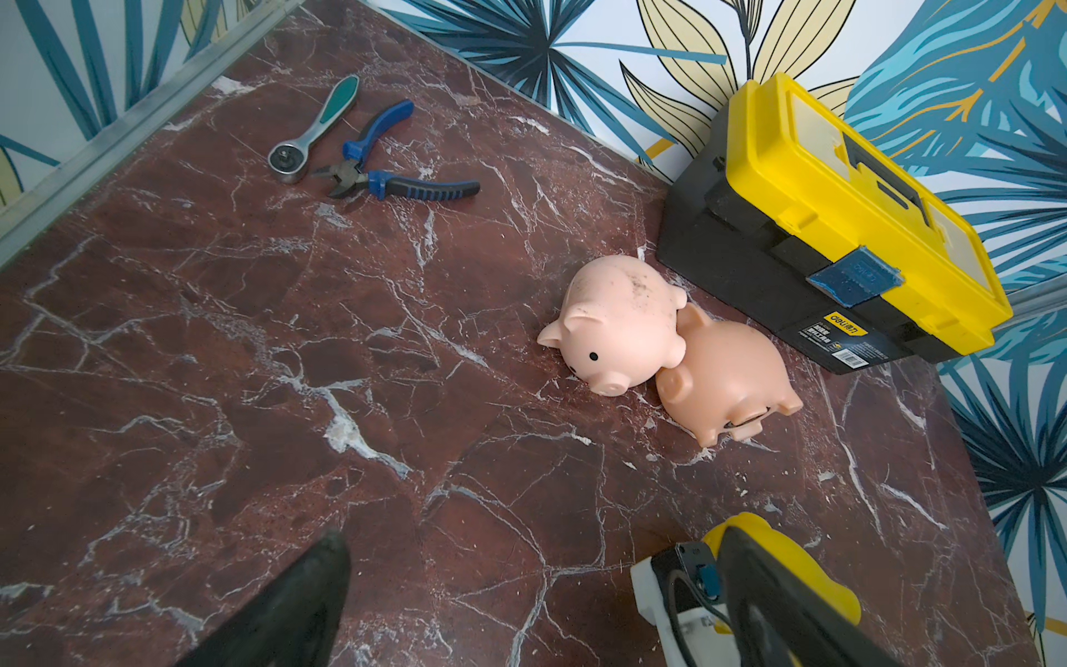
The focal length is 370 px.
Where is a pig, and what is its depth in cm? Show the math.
Position in the image: (613, 332)
Edges: (567, 291), (674, 366)
Size in the image = sqrt((674 - 567)**2 + (366 - 291)**2) = 131 px
Actual size ~ 10.9 cm
Depth = focal length * actual size / size in the image = 370 * 10.9 / 131 = 30.8 cm
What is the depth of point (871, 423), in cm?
53.5
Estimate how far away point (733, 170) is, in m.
0.36
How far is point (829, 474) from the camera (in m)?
0.46
